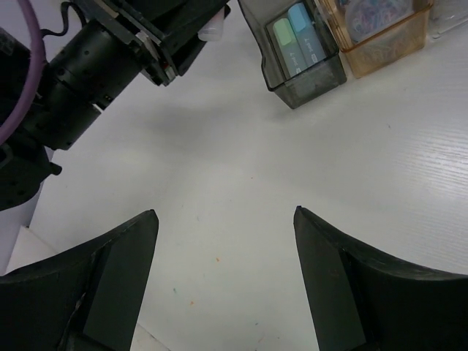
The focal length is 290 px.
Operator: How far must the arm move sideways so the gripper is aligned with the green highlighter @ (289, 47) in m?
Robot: Best guess: 0.076 meters right.
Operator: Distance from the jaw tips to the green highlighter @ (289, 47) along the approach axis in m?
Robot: 0.278 meters from the fingertips.
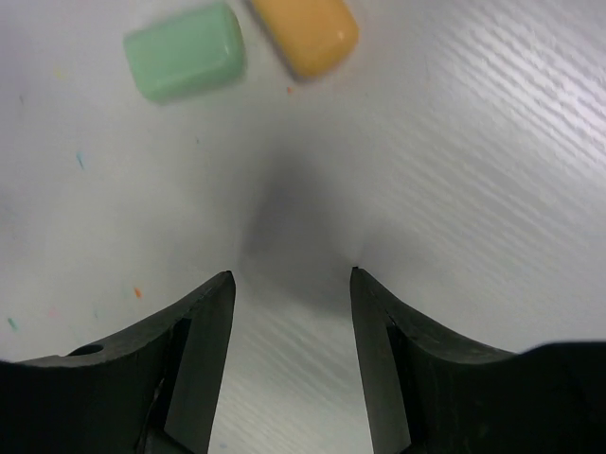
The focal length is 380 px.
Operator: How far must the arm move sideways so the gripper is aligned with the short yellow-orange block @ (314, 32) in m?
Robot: Best guess: 0.008 meters right.
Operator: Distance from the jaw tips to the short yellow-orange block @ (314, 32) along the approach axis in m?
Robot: 0.040 meters from the fingertips.
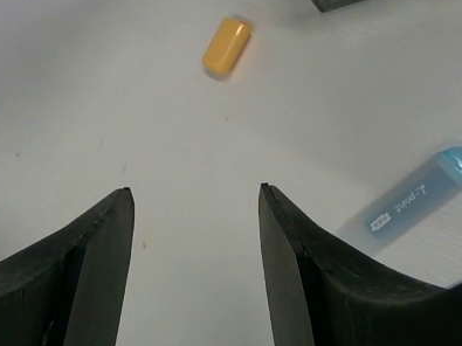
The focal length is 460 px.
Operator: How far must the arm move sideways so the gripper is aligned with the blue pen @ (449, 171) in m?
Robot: Best guess: 0.136 meters right.
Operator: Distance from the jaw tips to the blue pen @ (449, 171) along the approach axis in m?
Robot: 0.066 meters from the fingertips.
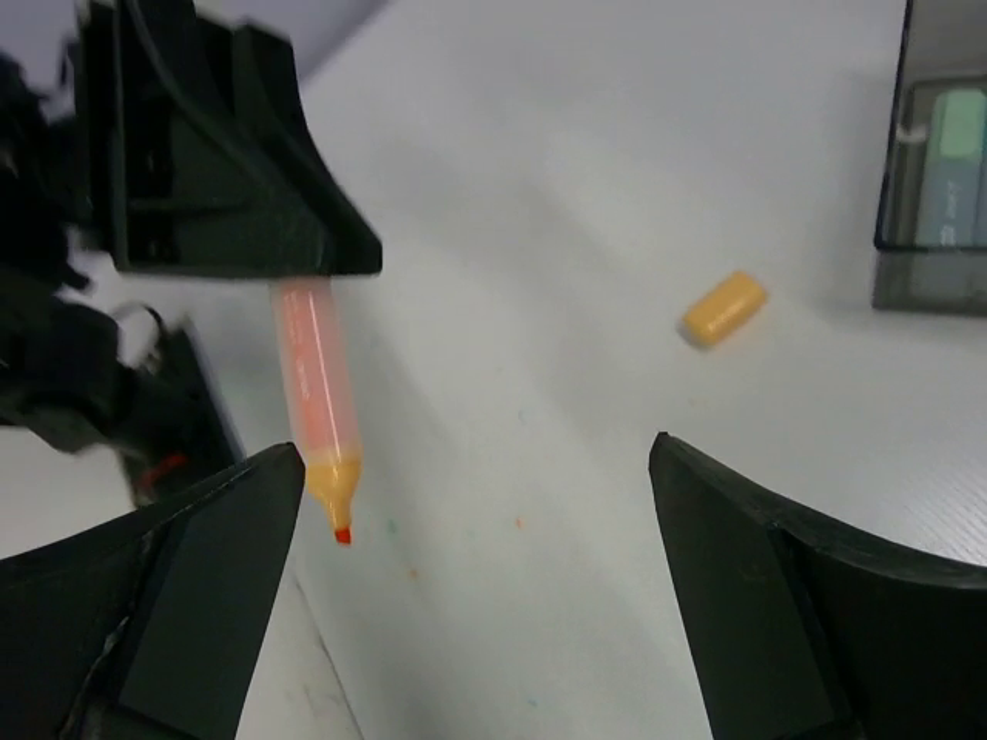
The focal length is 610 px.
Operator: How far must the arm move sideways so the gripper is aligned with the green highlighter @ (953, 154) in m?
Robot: Best guess: 0.233 meters right.
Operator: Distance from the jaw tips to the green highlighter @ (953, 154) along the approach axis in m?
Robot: 0.193 meters from the fingertips.
